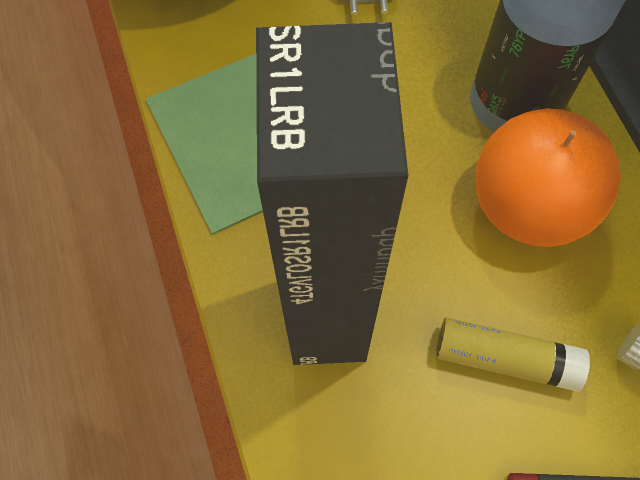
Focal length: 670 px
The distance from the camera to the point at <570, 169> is 312 mm.
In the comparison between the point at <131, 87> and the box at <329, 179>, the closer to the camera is the box at <329, 179>.
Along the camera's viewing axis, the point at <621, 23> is 417 mm out.
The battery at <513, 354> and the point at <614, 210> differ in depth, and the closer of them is the battery at <513, 354>.
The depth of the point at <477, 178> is 345 mm.
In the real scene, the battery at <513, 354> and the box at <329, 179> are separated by 194 mm, point to point.
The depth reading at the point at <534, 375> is 322 mm.
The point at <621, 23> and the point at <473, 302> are 208 mm apart.
